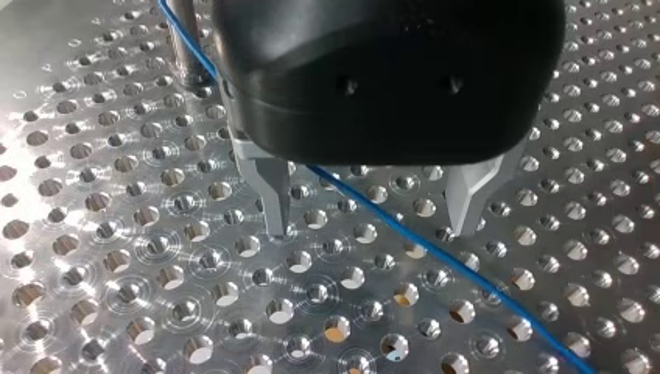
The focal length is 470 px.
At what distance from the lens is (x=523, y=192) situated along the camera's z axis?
20.2 centimetres

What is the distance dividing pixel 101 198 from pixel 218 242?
50mm

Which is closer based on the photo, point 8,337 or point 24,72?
point 8,337

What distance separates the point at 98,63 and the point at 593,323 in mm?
239

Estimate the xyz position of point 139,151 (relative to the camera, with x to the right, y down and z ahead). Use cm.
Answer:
(-8.2, -2.1, 19.7)

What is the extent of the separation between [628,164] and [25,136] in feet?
0.865

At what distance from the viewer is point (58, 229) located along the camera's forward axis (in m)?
0.173

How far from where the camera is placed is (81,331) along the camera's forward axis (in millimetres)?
153

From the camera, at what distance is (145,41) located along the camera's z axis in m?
0.239

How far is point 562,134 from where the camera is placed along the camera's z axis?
8.83 inches

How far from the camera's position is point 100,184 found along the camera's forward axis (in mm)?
187

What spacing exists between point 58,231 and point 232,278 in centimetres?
6.7

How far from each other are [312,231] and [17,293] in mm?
102

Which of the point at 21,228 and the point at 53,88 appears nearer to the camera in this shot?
the point at 21,228

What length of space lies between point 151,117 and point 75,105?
0.034 m

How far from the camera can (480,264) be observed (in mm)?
179

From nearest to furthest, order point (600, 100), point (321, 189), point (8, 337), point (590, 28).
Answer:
1. point (8, 337)
2. point (321, 189)
3. point (600, 100)
4. point (590, 28)

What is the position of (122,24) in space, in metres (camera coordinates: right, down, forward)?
(-0.110, -0.092, 0.246)

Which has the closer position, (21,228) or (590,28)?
(21,228)

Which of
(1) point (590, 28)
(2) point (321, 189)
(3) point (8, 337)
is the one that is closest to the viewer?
(3) point (8, 337)

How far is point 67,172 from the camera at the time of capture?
0.189 meters

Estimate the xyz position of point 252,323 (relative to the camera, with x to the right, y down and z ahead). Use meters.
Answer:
(-0.028, 0.041, 0.159)

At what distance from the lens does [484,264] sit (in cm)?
17.9
